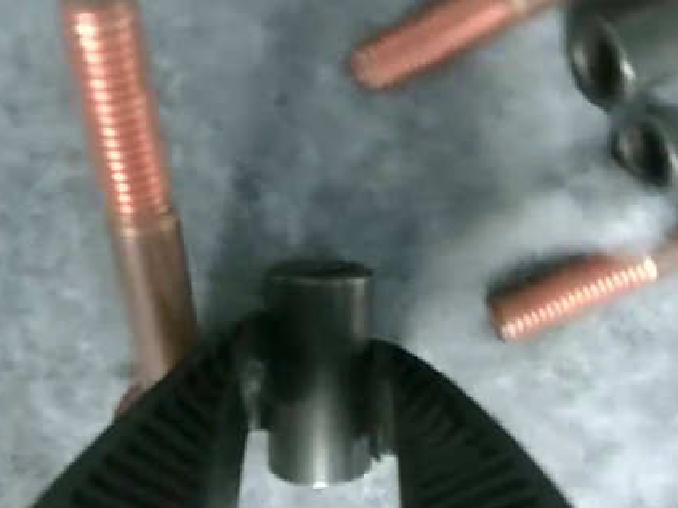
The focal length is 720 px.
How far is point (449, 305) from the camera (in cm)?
13.8
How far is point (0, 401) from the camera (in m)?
0.128
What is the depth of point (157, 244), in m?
0.116
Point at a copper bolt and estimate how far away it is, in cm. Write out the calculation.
Position in the image: (101, 18)
Edge pixels: (102, 190), (168, 177)
Span in the image = sqrt((168 - 102)^2 + (190 - 177)^2) = 67 px
Actual span: about 1.0 cm
Depth = focal length * actual span / span in the image = 720 * 1.0 / 67 = 10.7 cm
